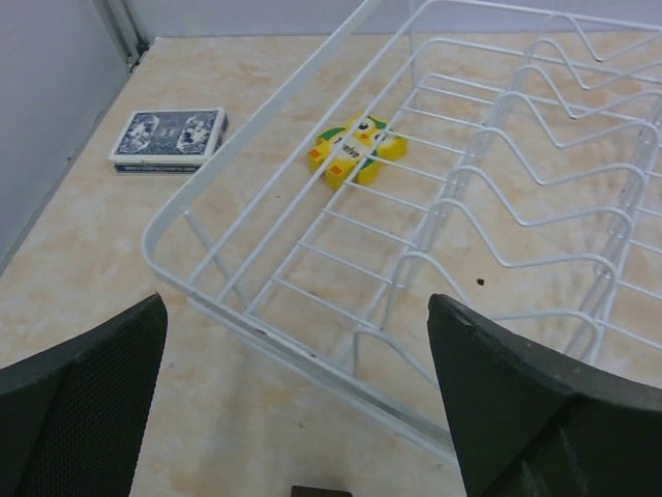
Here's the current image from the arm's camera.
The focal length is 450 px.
Depth to the surface at (x=469, y=170), please. I need it in millimeters. No need to be exact. Don't use digits.
=> three hundred forty millimetres
Which of these two is further from the camera: the surface at (x=574, y=215), the surface at (x=451, y=105)?
=> the surface at (x=451, y=105)
Along the viewing direction, how far away is the surface at (x=343, y=298) in millimeters? No need to be exact. Don't use digits.
=> two hundred ninety millimetres
How much more distant from the viewpoint is the surface at (x=365, y=217) than the surface at (x=18, y=475) in millimeters? No need to be exact. Don't use digits.
=> two hundred sixty-one millimetres
